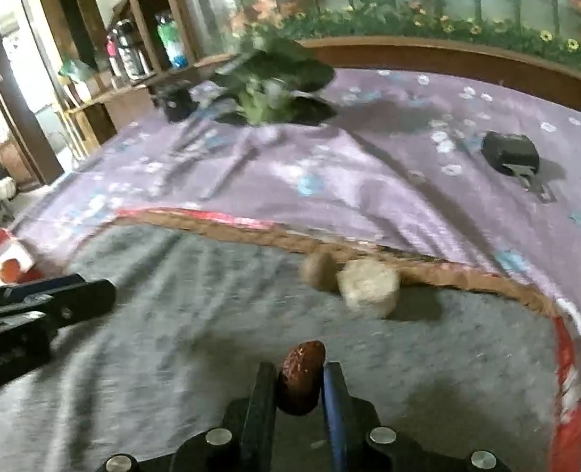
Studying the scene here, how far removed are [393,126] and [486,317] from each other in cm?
26.5

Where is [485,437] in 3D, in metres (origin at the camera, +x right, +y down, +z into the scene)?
(0.086, 0.083, 0.104)

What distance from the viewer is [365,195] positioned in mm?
241

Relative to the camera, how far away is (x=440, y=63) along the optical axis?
38.60 inches

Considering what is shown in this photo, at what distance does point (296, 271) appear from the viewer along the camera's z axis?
199mm

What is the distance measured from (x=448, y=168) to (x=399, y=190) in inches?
3.34

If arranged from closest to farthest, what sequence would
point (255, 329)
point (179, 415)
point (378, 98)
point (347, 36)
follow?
point (179, 415) < point (255, 329) < point (378, 98) < point (347, 36)

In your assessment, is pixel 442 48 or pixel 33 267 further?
pixel 442 48

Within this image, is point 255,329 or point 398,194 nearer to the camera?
point 255,329

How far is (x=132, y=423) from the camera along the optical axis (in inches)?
5.55

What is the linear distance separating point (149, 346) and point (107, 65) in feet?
7.28

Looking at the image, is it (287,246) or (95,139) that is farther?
(95,139)

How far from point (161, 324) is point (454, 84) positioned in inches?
21.03

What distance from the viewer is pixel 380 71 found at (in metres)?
0.53

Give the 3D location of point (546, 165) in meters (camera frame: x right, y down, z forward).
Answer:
(0.257, -0.085, 0.256)

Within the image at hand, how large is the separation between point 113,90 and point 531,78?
1957 millimetres

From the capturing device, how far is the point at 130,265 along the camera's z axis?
9.30 inches

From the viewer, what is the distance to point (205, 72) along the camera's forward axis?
1.39 meters

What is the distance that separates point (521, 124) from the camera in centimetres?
33.2

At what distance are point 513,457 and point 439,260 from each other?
119 millimetres

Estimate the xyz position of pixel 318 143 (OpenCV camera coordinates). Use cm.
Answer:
(2.9, -9.7, 33.4)

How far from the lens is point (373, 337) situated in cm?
15.7

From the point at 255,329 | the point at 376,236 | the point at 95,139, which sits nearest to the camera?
the point at 255,329
